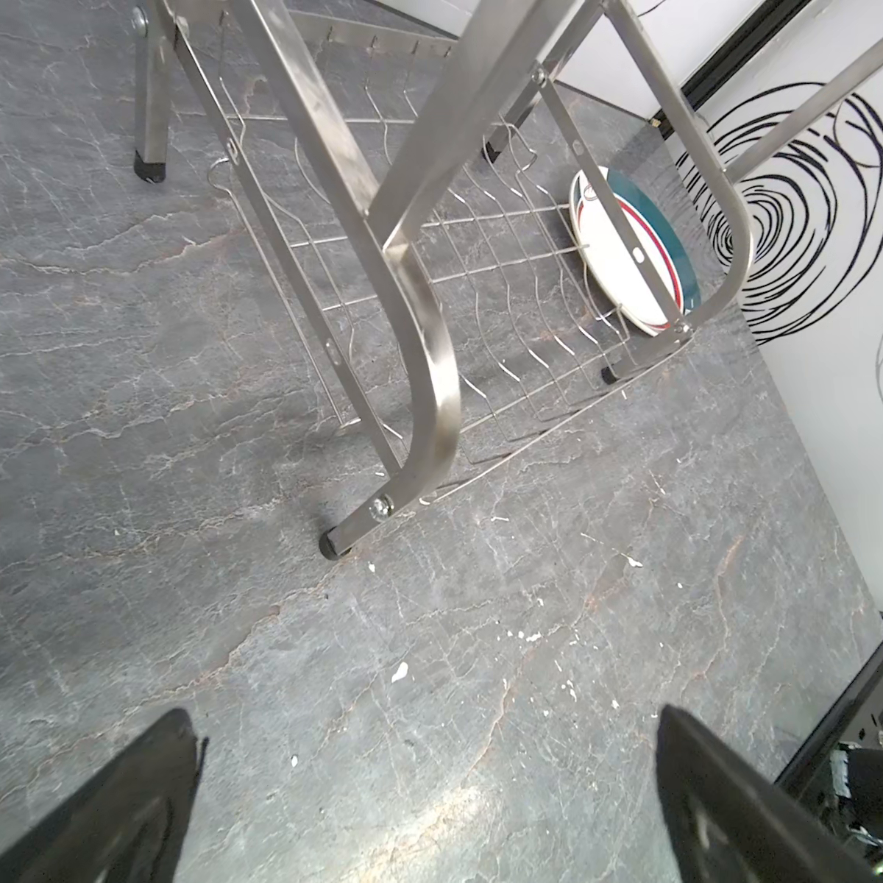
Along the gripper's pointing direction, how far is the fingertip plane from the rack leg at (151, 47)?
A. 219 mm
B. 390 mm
A. 219 mm
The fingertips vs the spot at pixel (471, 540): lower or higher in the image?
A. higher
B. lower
B. lower
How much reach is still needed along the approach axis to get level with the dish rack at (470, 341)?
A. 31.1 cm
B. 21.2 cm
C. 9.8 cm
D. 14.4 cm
A. 31.1 cm
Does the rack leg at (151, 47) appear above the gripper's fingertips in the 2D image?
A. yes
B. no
A. yes
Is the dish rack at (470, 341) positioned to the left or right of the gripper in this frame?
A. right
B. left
A. right
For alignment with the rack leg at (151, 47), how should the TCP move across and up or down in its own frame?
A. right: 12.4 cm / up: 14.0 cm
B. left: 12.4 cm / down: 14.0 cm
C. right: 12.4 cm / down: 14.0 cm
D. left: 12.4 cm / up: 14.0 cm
D. left: 12.4 cm / up: 14.0 cm
